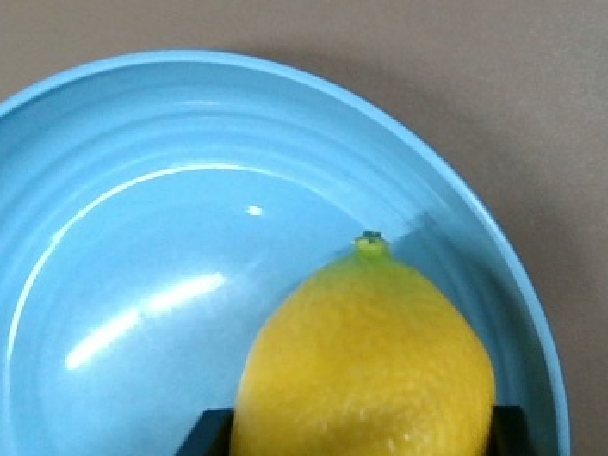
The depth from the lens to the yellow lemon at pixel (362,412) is 5.1 in.
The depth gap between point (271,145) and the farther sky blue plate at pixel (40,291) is 1.1 in.
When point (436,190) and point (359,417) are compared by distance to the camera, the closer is point (359,417).
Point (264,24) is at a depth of 7.4 in.
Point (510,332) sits 6.5 in from the camera.
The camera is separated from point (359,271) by 6.0 in.
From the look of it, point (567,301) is 6.7 in from the camera.
